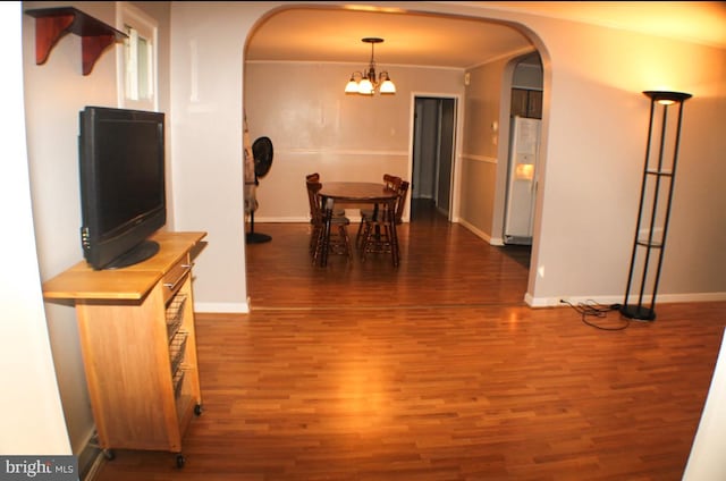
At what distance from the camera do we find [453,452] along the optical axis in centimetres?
226

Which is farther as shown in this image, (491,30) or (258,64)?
(258,64)

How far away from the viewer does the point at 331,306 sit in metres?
4.09

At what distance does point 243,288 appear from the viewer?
12.6 ft

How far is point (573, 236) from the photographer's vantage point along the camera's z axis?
4.14m

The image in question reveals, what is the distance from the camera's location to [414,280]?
4.85 metres

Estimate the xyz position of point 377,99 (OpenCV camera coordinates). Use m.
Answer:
(0.20, -2.03, 7.50)

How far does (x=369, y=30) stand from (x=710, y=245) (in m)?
3.52

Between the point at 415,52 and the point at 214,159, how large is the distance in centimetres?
349

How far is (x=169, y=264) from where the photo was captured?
2021mm

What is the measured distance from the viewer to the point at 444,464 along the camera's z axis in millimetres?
2166

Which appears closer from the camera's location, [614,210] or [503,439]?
[503,439]

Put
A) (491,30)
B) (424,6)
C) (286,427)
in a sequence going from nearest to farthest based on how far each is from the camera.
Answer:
(286,427) < (424,6) < (491,30)

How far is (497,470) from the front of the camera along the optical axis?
7.04 ft

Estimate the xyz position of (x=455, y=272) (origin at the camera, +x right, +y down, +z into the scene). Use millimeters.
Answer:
(913, 319, 5164)

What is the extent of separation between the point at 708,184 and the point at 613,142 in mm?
986

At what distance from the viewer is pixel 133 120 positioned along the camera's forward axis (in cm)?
206

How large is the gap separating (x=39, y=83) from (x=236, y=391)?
1.68m

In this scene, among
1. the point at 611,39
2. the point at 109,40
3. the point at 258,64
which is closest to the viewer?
the point at 109,40

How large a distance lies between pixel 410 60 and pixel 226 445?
5.87 meters

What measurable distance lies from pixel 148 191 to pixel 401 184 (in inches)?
132

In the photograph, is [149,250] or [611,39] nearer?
[149,250]

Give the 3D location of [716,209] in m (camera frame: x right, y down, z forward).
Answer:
(2.95, -0.26, 4.37)
